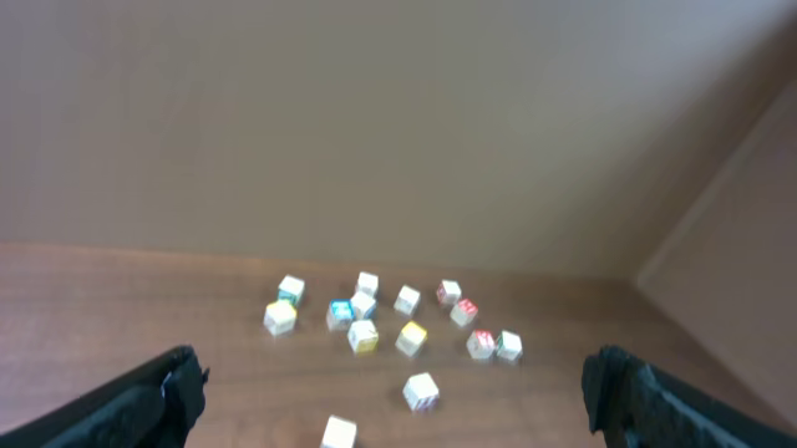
Tell me the distance from the viewpoint to the pale wooden cube seen at (341, 428). Reply in plain English. -> Maybe 16.7 inches.
Which direction along the image's vertical axis must the gripper shift to point at the pale wooden cube seen at (341, 428)? Reply in plain English. -> Move the hand down.
Estimate how far the pale wooden cube seen at (341, 428) sits to the left or right of the gripper tips. Reply in plain English. -> Approximately 2.4 inches left.
